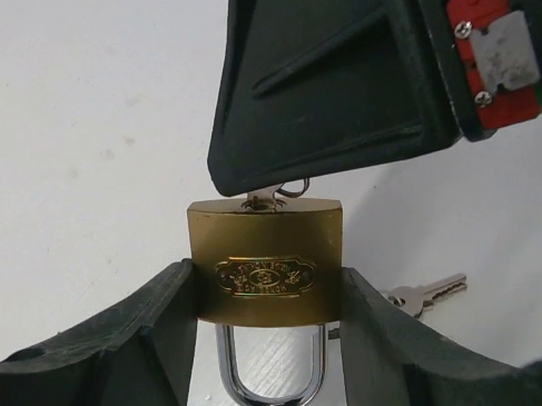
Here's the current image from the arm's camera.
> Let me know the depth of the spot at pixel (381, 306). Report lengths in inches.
It's about 4.0 in away.
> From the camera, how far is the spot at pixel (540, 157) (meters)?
Depth: 0.238 m.
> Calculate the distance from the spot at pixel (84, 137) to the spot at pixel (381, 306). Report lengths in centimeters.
I get 28.3 cm.
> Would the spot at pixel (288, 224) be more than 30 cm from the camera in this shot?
no
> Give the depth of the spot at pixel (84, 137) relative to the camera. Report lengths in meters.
Roughly 0.322 m from the viewpoint.
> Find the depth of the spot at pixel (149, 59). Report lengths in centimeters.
I'd estimate 32.8 cm.
